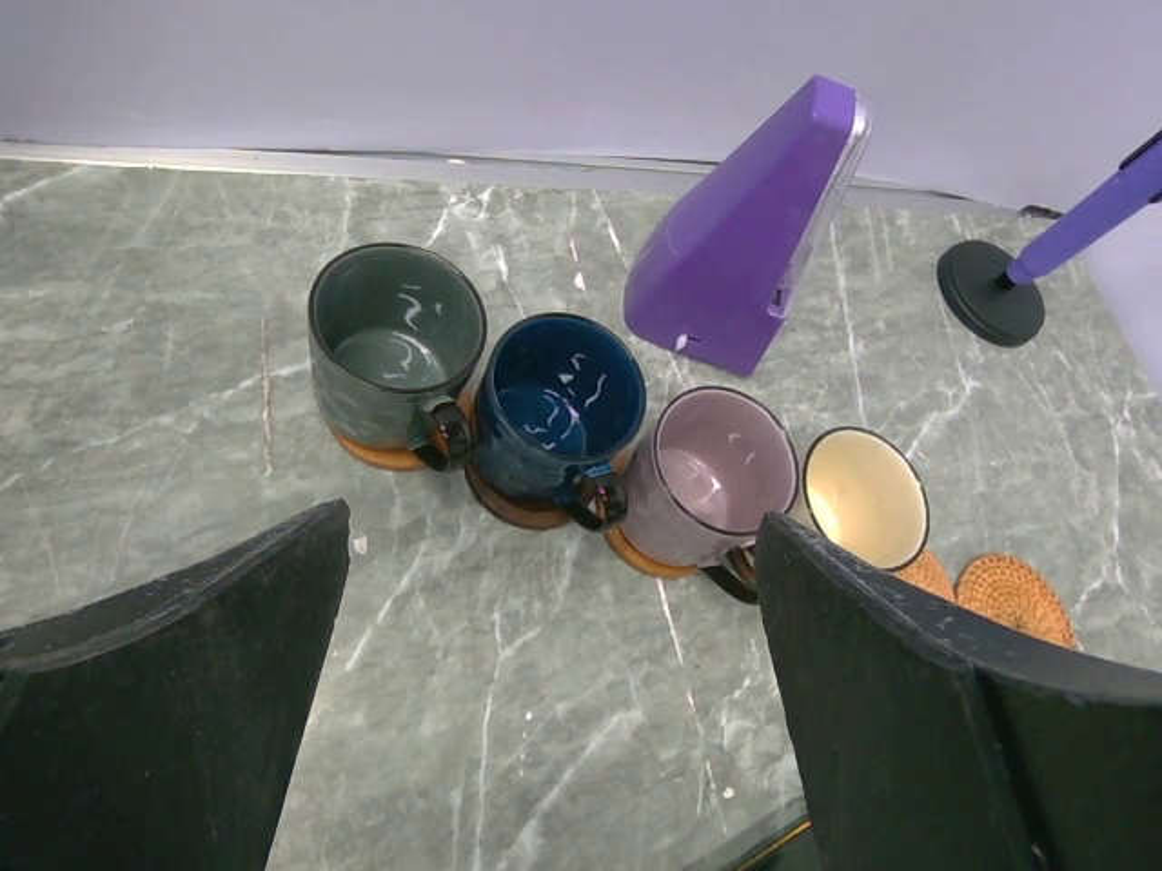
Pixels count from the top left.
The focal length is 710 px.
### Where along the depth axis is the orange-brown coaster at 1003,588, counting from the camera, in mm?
535 mm.

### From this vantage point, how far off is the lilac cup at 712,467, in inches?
18.0 in.

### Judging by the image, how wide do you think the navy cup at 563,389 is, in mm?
88 mm.

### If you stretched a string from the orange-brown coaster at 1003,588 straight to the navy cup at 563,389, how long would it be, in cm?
37.4 cm.

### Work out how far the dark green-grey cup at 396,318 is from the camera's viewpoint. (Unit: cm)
42.1 cm.

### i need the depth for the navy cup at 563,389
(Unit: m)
0.440 m.

